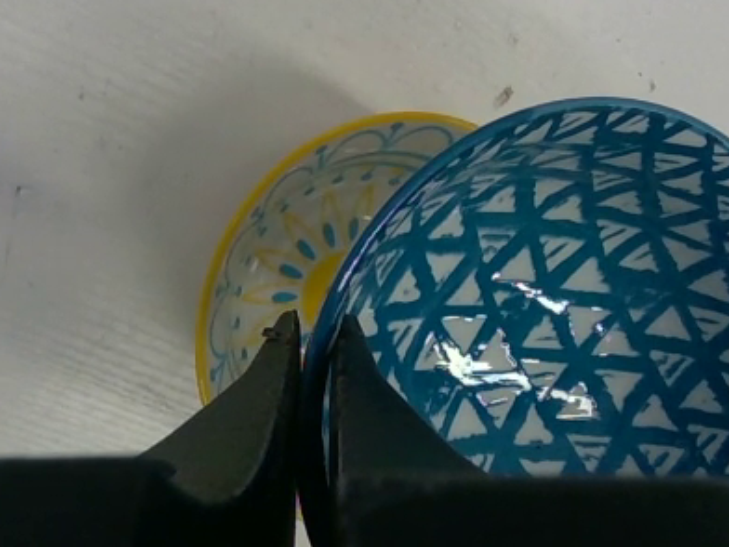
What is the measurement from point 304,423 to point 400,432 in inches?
1.25

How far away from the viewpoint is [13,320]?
0.21 metres

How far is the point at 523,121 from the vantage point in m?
0.13

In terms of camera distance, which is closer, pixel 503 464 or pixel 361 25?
pixel 503 464

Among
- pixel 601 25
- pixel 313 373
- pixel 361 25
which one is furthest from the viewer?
pixel 601 25

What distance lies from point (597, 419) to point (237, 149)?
0.13m

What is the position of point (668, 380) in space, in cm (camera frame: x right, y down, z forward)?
(7.2, 2.5, 17.2)

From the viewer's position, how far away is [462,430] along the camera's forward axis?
175mm

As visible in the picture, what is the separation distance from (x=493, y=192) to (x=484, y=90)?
0.11 m

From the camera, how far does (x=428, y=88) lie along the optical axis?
250 mm

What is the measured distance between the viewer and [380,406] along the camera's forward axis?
9.8cm

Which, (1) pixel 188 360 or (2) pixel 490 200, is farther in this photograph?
(1) pixel 188 360

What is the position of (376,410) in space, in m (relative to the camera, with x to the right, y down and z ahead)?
(0.002, 0.018, 0.097)

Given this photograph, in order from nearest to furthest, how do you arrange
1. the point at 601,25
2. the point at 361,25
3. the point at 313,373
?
the point at 313,373
the point at 361,25
the point at 601,25

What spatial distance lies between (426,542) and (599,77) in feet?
0.90

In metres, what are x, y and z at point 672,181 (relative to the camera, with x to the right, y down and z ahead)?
(0.066, -0.020, 0.154)

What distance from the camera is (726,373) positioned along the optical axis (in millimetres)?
166

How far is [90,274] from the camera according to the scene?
0.22 meters

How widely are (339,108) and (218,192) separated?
49 mm

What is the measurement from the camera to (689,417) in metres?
0.17

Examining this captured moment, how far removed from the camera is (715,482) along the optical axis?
0.03m

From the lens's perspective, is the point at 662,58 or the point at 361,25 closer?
the point at 361,25
